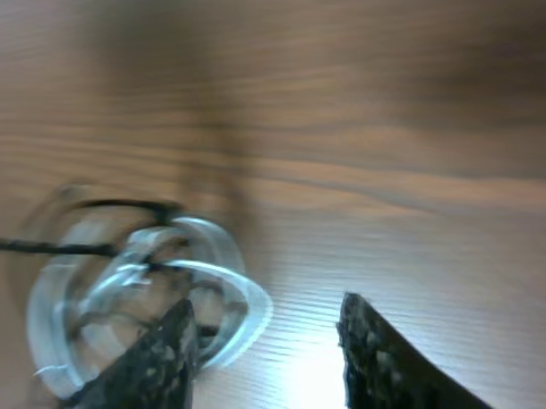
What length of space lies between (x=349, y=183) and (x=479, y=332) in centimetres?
10.5

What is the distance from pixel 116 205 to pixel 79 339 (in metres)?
0.127

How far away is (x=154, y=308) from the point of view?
282 millimetres

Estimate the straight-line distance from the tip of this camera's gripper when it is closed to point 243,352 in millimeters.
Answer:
172

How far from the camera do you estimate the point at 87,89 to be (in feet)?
1.005

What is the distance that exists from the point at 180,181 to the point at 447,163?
17.6 cm

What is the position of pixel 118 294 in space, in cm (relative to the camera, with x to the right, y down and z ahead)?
(-12.6, 7.4, 29.6)

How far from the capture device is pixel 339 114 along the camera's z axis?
0.736ft

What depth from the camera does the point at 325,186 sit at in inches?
8.99

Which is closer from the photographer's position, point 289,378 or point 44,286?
point 289,378

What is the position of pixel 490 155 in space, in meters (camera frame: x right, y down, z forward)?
(0.113, -0.026, 0.194)

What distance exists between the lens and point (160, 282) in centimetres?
27.9

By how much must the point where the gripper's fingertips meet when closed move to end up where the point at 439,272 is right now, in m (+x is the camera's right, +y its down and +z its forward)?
(0.095, 0.003, 0.110)

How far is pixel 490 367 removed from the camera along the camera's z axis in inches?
7.71

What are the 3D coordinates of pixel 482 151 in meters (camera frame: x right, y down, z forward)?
(0.109, -0.028, 0.196)

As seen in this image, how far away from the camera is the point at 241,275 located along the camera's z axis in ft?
0.827

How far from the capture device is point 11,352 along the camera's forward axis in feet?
1.158

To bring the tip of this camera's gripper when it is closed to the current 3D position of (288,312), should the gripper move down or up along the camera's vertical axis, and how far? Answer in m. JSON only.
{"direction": "down", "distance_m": 0.036}

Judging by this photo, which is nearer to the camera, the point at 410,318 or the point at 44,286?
the point at 410,318

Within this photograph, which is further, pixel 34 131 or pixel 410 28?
pixel 34 131

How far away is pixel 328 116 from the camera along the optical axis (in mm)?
227

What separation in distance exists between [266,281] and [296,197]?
0.059 meters

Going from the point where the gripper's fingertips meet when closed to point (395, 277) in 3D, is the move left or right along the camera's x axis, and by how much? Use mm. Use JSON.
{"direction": "right", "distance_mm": 73}

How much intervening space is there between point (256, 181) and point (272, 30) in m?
0.099

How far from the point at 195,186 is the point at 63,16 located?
0.680 ft

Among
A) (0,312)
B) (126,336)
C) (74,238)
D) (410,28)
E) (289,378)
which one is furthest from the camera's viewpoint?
(0,312)

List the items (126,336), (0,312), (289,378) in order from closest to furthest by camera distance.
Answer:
(289,378), (126,336), (0,312)
